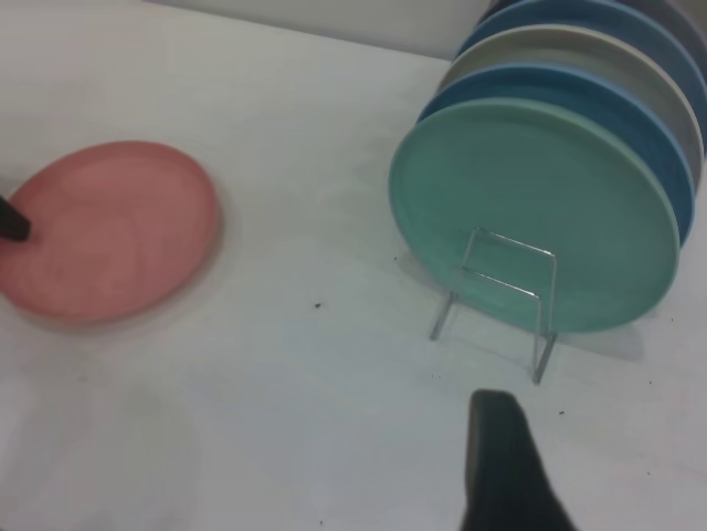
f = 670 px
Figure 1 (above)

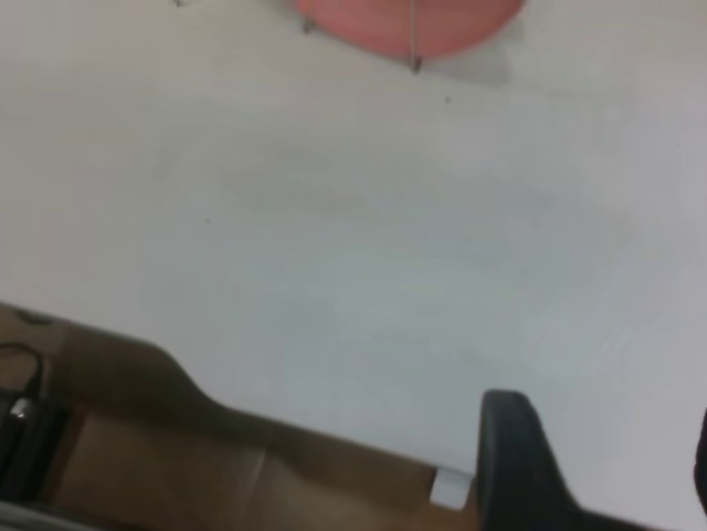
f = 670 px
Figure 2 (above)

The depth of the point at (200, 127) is 46.2 centimeters.
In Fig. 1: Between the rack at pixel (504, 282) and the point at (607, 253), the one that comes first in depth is the point at (607, 253).
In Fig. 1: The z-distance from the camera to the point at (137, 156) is 66.7 centimeters.
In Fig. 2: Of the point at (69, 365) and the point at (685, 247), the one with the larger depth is the point at (69, 365).
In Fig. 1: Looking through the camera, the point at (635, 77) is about 39.9 centimeters away.
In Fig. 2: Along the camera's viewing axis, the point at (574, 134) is 46.7 centimeters out.
